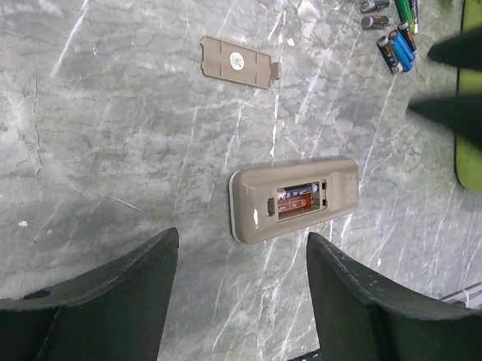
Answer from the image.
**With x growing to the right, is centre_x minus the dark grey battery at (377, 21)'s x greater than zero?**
no

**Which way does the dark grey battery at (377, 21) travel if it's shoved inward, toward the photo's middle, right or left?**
left

